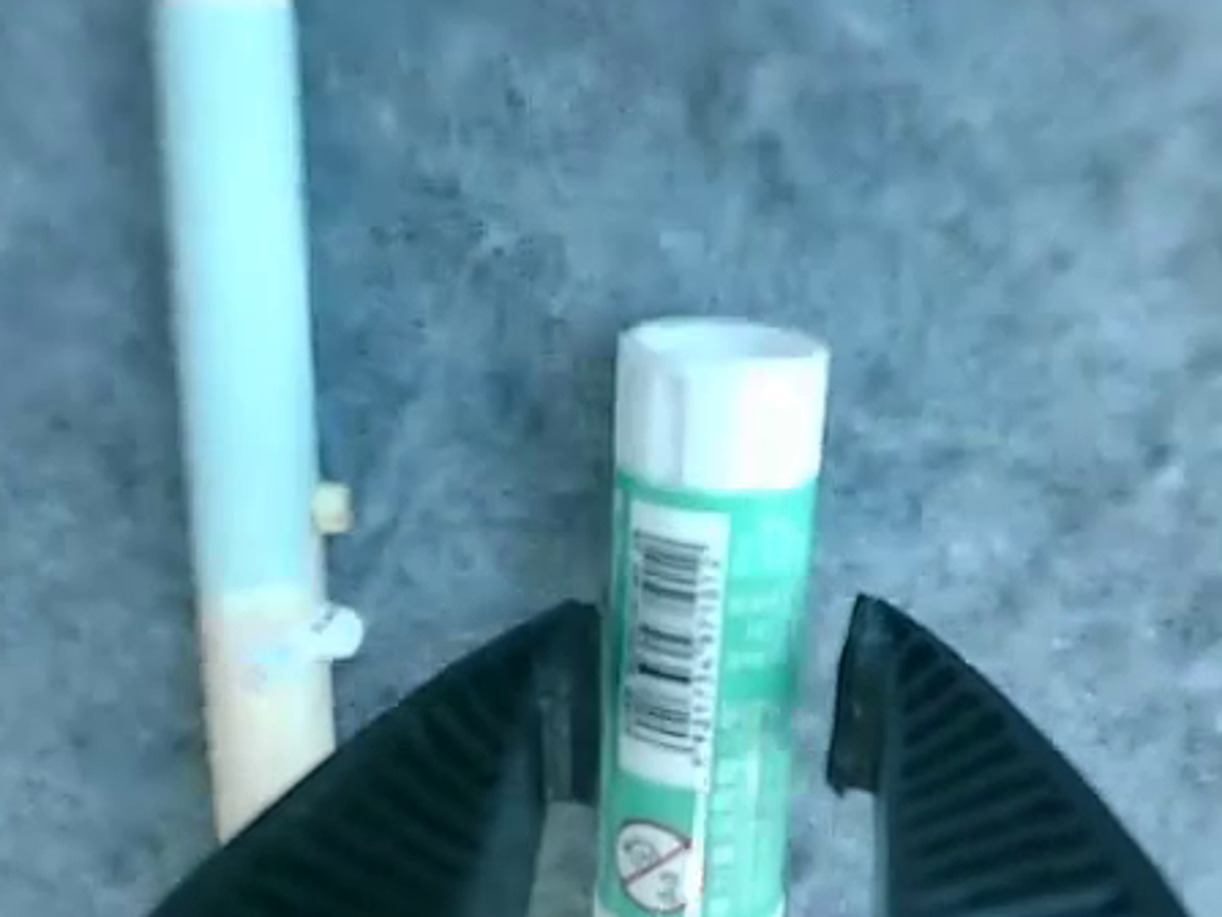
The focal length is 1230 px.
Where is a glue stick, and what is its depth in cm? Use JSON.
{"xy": [718, 394], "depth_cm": 10.9}
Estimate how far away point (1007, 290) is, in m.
0.124
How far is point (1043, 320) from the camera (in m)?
0.124
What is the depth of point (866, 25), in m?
0.118
